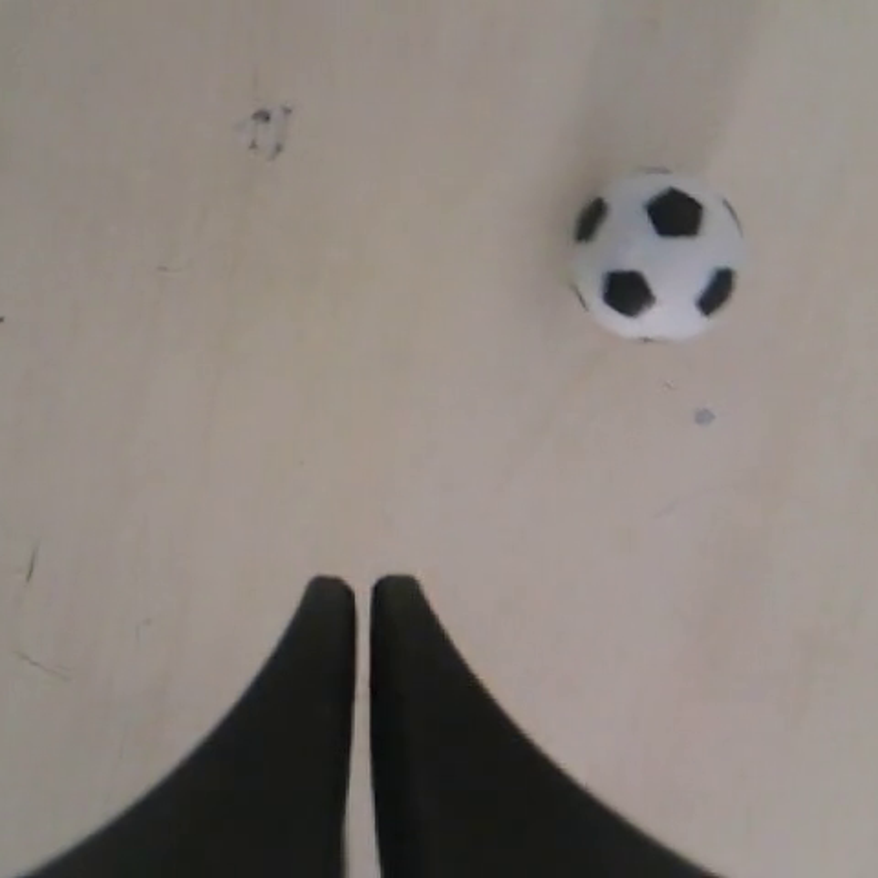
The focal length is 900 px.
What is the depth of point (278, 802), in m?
0.068
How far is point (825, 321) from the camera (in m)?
0.225
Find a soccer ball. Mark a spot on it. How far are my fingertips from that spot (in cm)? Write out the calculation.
Where the fingertips would meet: at (373, 641), depth ≈ 12.0 cm
Soccer ball: at (659, 256), depth ≈ 17.8 cm
Forward = object depth - fingertip depth = 17.8 - 12.0 = 5.8 cm
Right of the fingertips ≈ 5.6 cm
Down from the fingertips ≈ -6.0 cm
Straight-line distance = √(forward² + right² + down²) = √(5.8² + 5.6² + (-6.0)²) = 10.0 cm
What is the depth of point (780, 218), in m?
0.216
